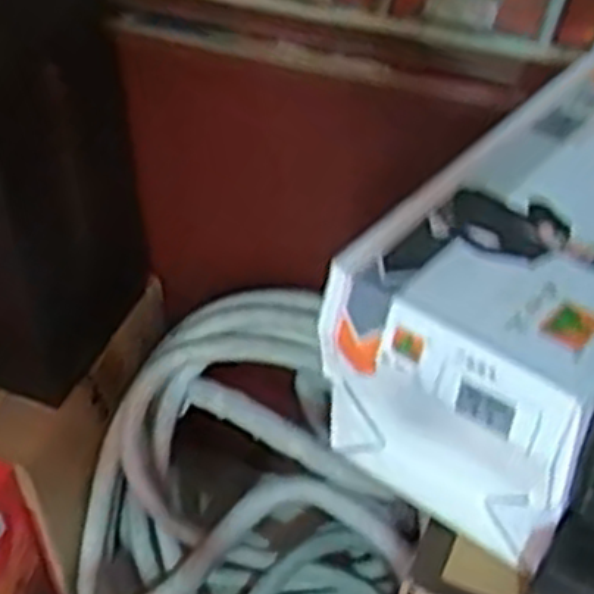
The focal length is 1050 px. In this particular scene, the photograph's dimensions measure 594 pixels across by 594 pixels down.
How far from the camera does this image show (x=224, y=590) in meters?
1.163

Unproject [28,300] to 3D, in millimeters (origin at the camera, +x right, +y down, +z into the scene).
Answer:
(-232, 3, 892)

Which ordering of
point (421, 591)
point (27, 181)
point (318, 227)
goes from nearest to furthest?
point (421, 591) < point (27, 181) < point (318, 227)

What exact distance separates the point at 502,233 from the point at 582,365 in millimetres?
78

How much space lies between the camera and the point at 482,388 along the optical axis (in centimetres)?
41.7

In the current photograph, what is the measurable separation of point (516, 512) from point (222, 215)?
598 mm

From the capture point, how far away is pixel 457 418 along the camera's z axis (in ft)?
1.426

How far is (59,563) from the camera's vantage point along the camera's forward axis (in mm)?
1073

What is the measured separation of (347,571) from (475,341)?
760mm

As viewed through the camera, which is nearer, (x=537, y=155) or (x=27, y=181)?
(x=537, y=155)

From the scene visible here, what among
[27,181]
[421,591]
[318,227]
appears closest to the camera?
[421,591]

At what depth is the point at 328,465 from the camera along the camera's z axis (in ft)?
3.107

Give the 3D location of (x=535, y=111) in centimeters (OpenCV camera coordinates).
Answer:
(11.5, -9.1, 52.0)

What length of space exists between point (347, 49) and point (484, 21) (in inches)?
4.32

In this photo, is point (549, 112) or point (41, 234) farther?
point (41, 234)

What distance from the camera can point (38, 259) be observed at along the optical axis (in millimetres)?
869

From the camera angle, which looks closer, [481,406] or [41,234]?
[481,406]

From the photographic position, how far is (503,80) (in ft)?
2.650

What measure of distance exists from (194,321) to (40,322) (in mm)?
152

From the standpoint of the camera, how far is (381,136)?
0.846m

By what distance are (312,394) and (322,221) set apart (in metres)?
0.188

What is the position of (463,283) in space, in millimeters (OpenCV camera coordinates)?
(68, -6, 436)

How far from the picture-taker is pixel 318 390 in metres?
1.026
